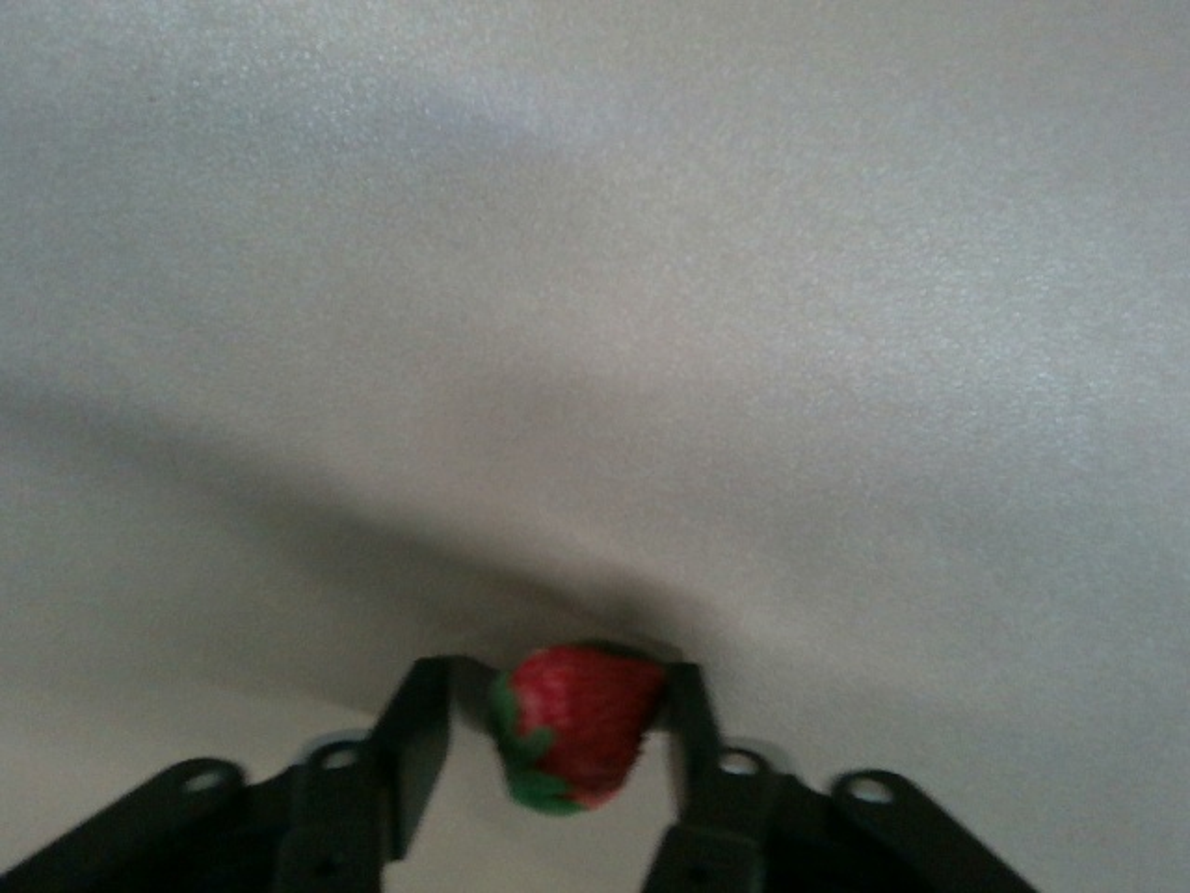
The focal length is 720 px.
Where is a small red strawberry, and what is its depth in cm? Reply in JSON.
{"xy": [577, 707], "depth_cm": 13.0}
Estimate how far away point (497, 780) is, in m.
0.16
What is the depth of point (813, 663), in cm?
15.2
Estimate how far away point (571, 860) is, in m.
0.17
